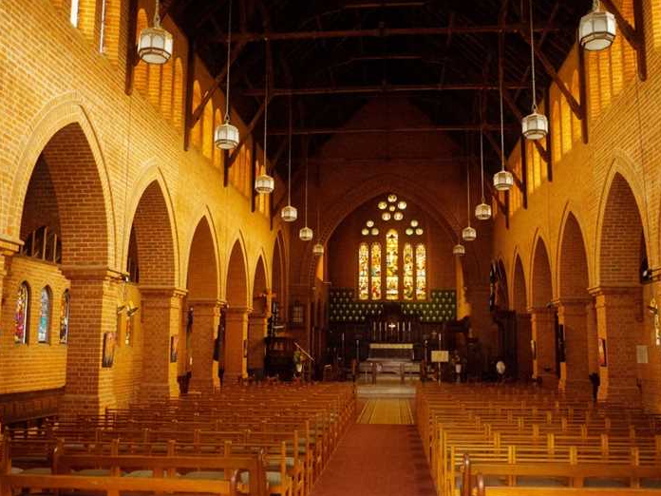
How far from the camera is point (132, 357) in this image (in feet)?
64.1

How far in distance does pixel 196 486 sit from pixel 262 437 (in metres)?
3.40

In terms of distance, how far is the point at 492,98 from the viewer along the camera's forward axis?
24.0m

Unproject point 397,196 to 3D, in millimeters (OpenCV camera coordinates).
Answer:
(3488, -2690, 35455)

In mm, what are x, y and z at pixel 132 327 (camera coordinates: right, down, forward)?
(-5673, 2277, 19625)

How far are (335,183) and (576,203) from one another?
1457cm

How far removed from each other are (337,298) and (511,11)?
1965cm

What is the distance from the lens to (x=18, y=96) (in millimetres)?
8911

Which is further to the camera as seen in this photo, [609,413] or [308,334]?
[308,334]

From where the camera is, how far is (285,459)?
6.34 meters

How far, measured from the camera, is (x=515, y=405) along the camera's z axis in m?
11.6

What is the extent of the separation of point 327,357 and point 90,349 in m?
21.3

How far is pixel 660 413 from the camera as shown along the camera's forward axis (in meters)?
10.9

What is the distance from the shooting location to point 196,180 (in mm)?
16861

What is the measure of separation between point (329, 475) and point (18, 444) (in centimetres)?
392

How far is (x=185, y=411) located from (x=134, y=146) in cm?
527

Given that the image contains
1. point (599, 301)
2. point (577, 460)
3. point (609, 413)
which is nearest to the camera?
point (577, 460)

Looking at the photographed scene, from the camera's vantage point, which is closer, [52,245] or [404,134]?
[52,245]

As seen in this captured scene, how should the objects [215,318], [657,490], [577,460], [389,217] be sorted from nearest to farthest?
[657,490]
[577,460]
[215,318]
[389,217]

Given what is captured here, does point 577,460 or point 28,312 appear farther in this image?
point 28,312

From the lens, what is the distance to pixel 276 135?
25.1 metres

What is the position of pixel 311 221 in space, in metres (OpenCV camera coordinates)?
(-0.79, -1.11, 29.18)

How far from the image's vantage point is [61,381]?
16083 millimetres
